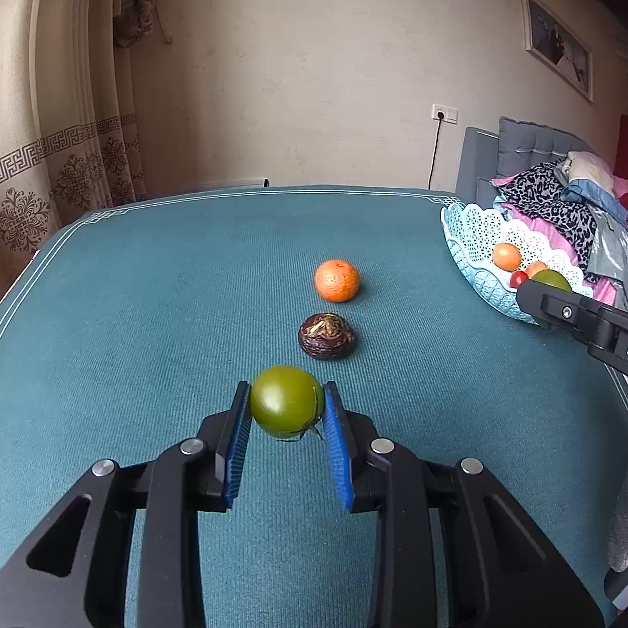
Assuming grippers parked at each side edge of the image and the closer one picks things up, will the left gripper pick up the pale blue lattice basket at pixel column 474, row 230?
no
In 'from the camera, the red tomato at pixel column 514, row 276 is on the ___ of the dark brown fruit at pixel column 326, row 336', which option is correct, left or right?
right
In the camera's image, would moving the dark brown fruit at pixel column 326, row 336 straight to the left head it toward the red tomato at pixel column 514, row 276?
no
A rope from the camera is just long enough to reach the green tomato at pixel column 286, row 397. Would it reach the dark brown fruit at pixel column 326, row 336 too?
no
